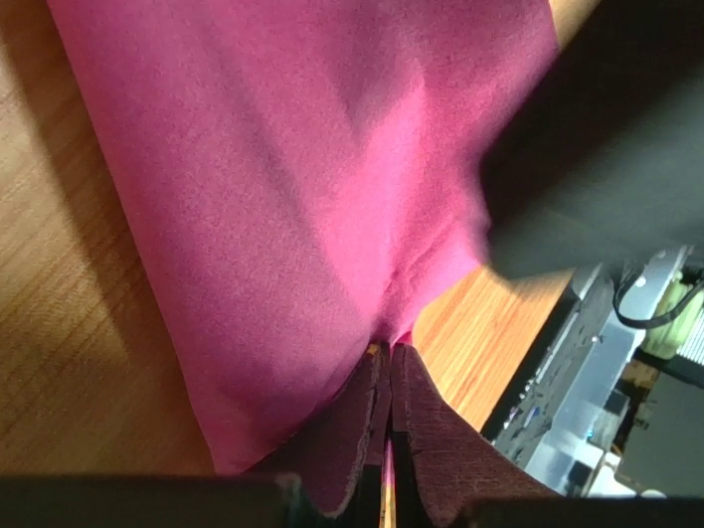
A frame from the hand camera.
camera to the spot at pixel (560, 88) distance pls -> The spot at pixel (560, 88) sits about 2.5in away.
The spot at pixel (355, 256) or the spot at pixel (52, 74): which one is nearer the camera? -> That would be the spot at pixel (52, 74).
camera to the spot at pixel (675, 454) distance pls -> 146.2in.
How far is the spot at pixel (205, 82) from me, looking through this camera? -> Roughly 3.0in.
